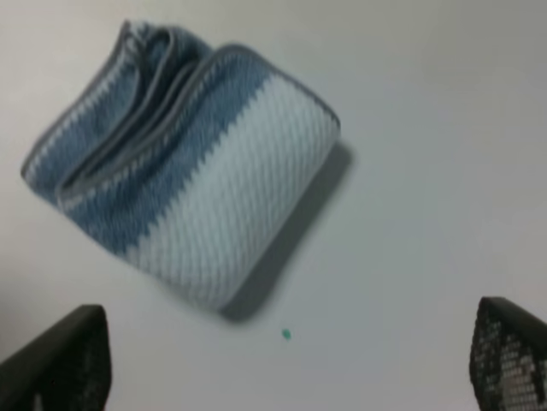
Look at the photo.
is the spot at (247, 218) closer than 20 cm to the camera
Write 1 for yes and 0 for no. 0
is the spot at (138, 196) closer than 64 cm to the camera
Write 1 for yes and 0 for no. 1
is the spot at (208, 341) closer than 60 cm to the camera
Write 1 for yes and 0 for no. 1
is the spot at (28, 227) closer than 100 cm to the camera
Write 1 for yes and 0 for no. 1
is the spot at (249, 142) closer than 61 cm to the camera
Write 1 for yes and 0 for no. 1
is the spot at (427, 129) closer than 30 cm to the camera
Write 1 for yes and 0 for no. 0
